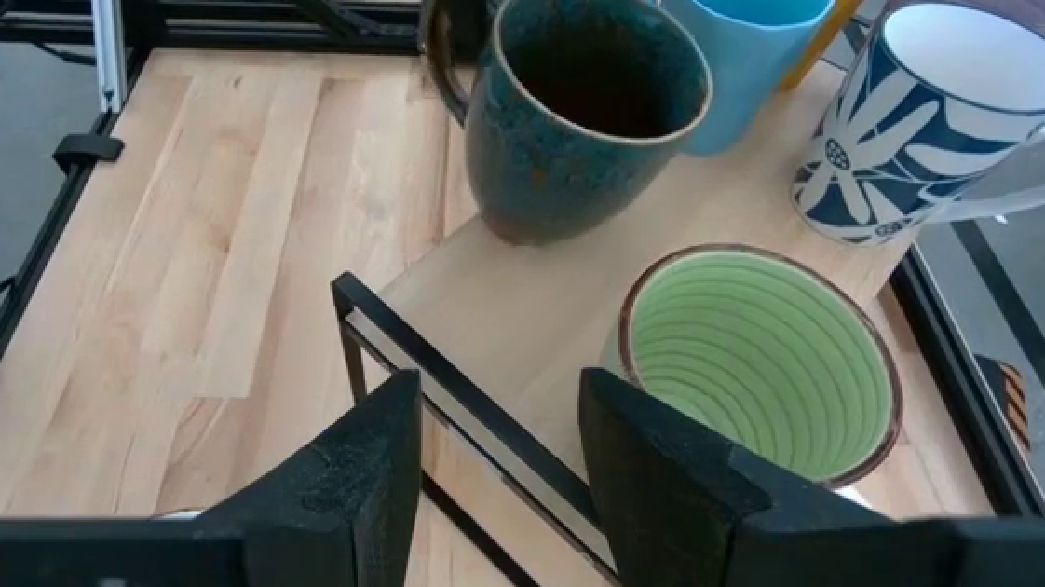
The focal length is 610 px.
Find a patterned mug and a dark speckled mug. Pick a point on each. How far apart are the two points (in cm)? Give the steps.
Patterned mug: at (941, 105), depth ≈ 26.6 cm
Dark speckled mug: at (559, 187), depth ≈ 26.2 cm
Offset across the image ≈ 17.6 cm
Depth offset = 26.6 − 26.2 = 0.4 cm
Total distance = √(offset across the image² + depth offset²) = √(17.6² + 0.4²) = 17.6 cm
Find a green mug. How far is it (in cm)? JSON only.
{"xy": [742, 340], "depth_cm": 23.0}
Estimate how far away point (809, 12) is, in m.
0.342
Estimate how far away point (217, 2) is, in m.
0.683
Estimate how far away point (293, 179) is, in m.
0.566
